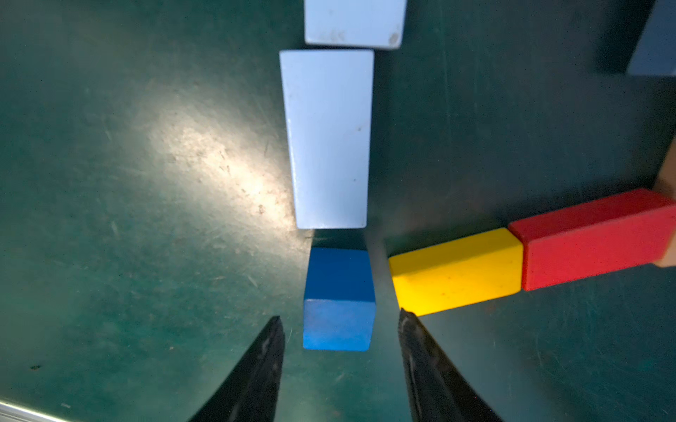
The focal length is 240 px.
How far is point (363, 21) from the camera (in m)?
0.071
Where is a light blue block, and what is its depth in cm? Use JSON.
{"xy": [327, 78], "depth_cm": 7.6}
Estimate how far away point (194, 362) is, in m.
0.151
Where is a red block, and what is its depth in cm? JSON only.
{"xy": [606, 235], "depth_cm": 10.3}
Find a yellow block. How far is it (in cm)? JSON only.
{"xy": [458, 273], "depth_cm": 11.0}
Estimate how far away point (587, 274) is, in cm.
11.1
